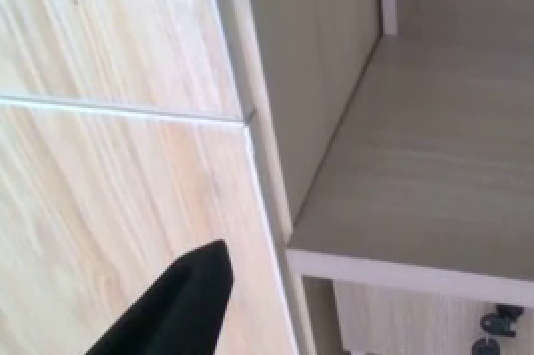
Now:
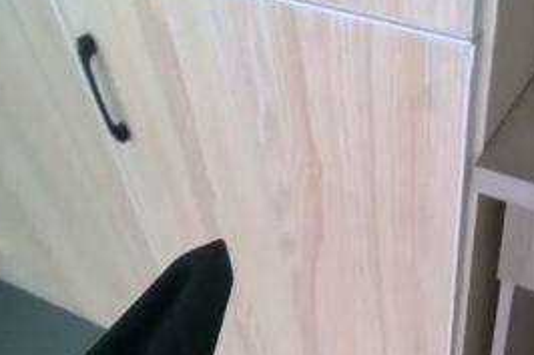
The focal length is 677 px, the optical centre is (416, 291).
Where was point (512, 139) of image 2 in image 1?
[325, 206]
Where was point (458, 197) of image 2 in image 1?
[278, 281]
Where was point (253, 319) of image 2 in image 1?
out of view
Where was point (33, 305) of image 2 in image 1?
out of view
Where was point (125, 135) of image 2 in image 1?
out of view
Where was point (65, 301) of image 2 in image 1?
out of view
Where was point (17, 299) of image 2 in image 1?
out of view
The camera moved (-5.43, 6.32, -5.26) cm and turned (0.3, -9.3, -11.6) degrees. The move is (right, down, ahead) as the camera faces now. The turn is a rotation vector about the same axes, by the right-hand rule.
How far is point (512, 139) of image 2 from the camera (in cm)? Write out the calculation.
Match in image 1: (325, 206)
Lens distortion: small
Corrected for the turn = (325, 206) rotated by (-0.3, 9.3, 11.6) degrees = (453, 205)
Disparity in y = 205 - 139 = 66 px
Pixels from centre = 205 - 291 = -86 px
Depth = (focal length * move down - pixels from centre * move ahead) / disparity = (677 * 6.32 - (-86) * (-5.26)) / 66 = (4278.64 - 452.36) / 66 = 3826.28 / 66 = 58.0 cm
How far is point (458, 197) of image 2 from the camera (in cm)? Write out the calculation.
Match in image 1: (278, 281)
Lens distortion: small
Corrected for the turn = (278, 281) rotated by (-0.3, 9.3, 11.6) degrees = (393, 269)
Disparity in y = 269 - 197 = 72 px
Pixels from centre = 269 - 291 = -22 px
Depth = (focal length * move down - pixels from centre * move ahead) / disparity = (677 * 6.32 - (-22) * (-5.26)) / 72 = (4278.64 - 115.72) / 72 = 4162.92 / 72 = 57.8 cm
